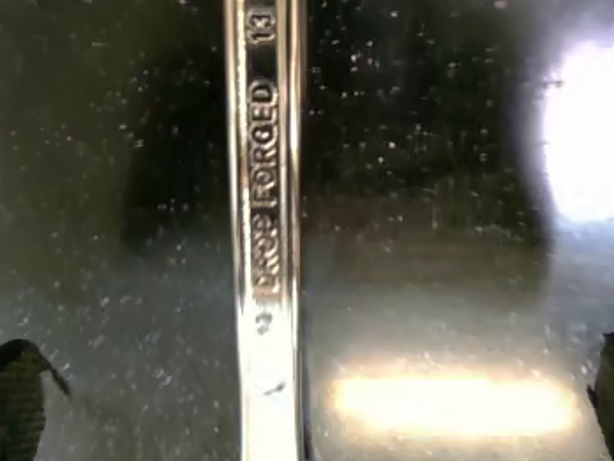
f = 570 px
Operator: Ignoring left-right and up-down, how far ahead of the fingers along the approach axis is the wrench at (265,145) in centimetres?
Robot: The wrench at (265,145): 2.7 cm.
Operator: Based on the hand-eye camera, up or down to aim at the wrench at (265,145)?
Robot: Up, as the camera sees it.
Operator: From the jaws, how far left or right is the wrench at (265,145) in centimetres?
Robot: Best guess: 0.9 cm left.
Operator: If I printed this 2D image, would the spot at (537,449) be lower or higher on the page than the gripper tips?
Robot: In the 2D image, the spot at (537,449) appears lower than the gripper tips.
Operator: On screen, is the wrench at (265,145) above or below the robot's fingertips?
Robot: The wrench at (265,145) appears above the robot's fingertips in the image.
